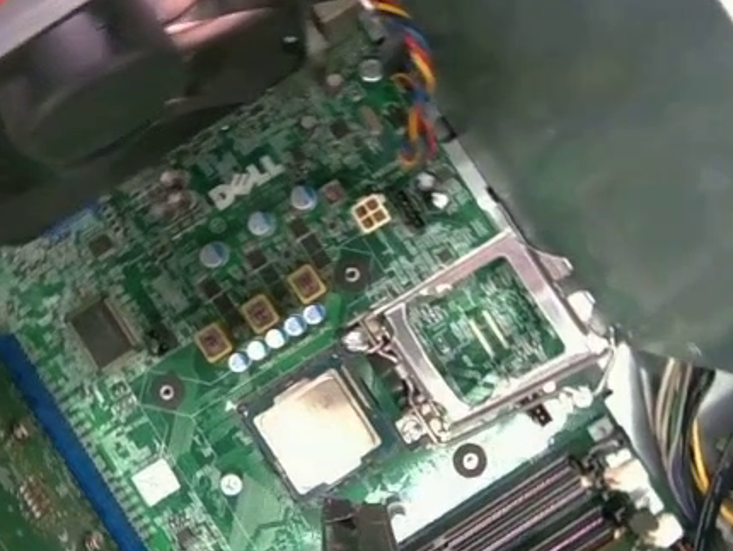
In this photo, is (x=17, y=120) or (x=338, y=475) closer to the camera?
(x=17, y=120)

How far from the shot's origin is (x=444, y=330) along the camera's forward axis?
23.4 centimetres

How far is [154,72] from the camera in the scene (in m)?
0.128

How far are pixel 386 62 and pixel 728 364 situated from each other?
139 millimetres

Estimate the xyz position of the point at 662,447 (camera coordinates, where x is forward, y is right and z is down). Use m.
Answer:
(0.240, 0.101, 0.059)

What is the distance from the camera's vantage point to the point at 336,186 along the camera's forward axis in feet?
0.737

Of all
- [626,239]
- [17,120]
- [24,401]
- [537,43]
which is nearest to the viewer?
[17,120]

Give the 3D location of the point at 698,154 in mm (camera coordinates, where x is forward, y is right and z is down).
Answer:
(119, 57, -21)

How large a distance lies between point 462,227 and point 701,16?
0.139m

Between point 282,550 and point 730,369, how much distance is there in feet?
0.494

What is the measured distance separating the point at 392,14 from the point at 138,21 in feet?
0.201

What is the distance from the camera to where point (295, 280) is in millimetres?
223

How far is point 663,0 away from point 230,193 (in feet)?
0.510

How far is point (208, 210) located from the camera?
0.747 feet

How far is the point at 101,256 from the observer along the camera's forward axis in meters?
0.225

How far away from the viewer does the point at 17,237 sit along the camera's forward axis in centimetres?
16.3

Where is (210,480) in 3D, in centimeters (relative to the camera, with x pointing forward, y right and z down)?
(22.9, -5.3, 7.0)

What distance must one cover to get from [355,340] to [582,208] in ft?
0.288

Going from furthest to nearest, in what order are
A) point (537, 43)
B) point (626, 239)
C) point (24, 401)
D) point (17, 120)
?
point (24, 401), point (626, 239), point (537, 43), point (17, 120)

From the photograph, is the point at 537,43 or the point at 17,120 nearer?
the point at 17,120

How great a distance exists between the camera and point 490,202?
0.242 meters

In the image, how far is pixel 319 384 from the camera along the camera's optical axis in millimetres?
226

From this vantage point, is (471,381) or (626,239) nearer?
(626,239)
